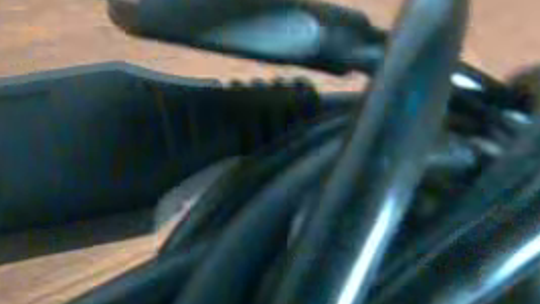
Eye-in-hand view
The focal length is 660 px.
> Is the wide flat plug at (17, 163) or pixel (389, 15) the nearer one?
the wide flat plug at (17, 163)
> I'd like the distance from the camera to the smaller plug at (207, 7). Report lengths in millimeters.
105mm
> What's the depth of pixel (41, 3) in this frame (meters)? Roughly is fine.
0.28m
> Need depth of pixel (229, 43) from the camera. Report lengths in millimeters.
106mm
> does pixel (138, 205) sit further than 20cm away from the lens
no
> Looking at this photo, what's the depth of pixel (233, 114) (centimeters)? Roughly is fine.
11cm
